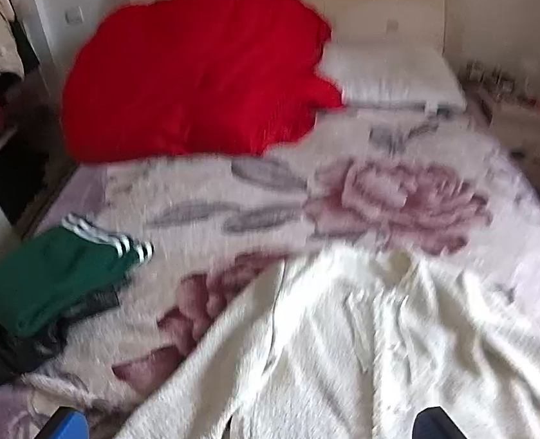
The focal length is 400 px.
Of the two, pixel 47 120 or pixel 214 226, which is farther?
pixel 47 120

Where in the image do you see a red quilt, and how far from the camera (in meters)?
(194, 70), 1.124 meters

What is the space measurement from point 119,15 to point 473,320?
1542mm

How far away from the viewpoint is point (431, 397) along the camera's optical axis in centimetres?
51.8

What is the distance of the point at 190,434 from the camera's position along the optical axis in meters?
0.470

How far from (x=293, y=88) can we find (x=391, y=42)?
0.630 m

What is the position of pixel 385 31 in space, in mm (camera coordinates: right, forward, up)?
(494, 1501, 823)

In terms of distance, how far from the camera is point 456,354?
1.910ft

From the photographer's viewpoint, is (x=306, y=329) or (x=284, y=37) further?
(x=284, y=37)

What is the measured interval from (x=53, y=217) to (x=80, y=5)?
4.000 feet

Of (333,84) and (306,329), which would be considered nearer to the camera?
(306,329)

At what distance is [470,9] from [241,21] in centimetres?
104.2

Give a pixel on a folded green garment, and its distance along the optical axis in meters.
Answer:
(52, 282), 0.672 meters

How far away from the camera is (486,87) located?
1493mm

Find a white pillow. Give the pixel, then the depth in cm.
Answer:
(393,76), 136.0 cm

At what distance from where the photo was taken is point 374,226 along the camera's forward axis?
2.841ft

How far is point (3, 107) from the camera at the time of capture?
5.046 feet

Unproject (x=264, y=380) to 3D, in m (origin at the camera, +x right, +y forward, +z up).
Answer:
(-0.007, 0.549, -0.238)

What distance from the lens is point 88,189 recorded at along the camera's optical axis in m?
1.049

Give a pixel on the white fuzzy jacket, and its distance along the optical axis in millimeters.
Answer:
[348,373], 565 millimeters

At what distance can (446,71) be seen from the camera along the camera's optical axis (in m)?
1.391
